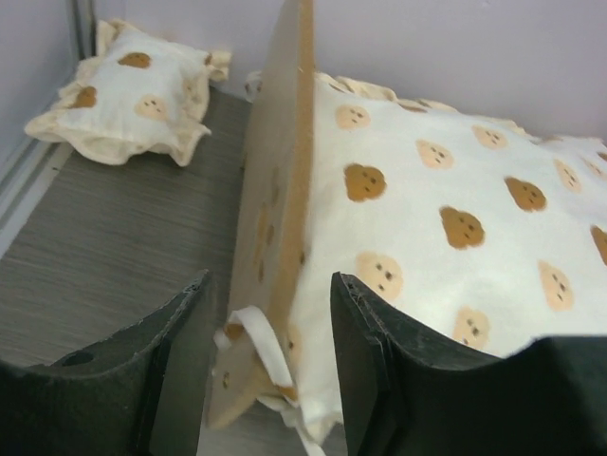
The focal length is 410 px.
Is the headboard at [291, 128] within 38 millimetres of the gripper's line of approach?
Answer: Yes.
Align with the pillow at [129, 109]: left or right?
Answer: left
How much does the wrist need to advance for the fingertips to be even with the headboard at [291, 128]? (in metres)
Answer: 0.123
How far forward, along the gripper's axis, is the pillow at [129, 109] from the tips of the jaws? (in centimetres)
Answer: 32.7
